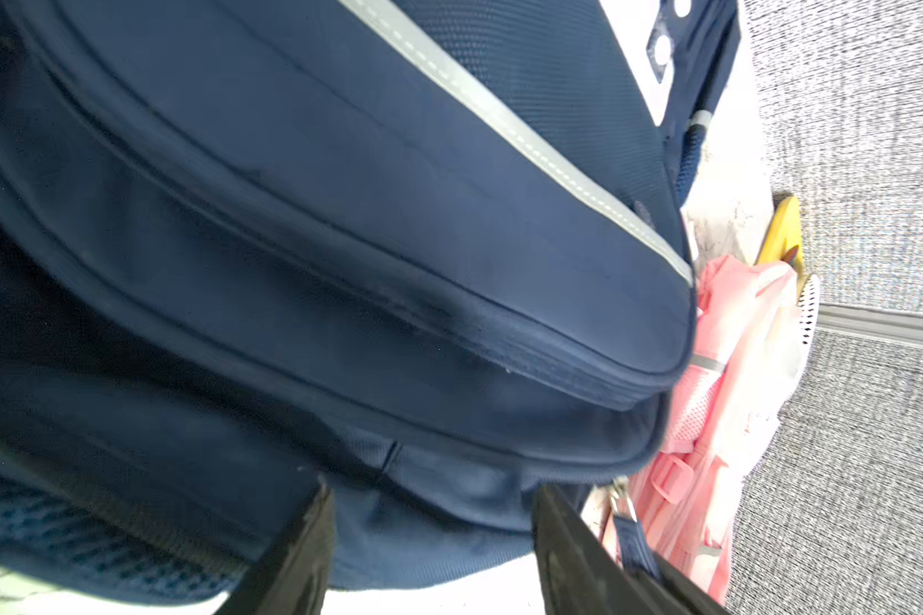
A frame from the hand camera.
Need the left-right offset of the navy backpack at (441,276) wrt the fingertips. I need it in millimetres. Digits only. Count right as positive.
4
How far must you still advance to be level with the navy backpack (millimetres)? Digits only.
20
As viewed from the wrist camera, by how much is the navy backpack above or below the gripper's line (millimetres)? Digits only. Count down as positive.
-48
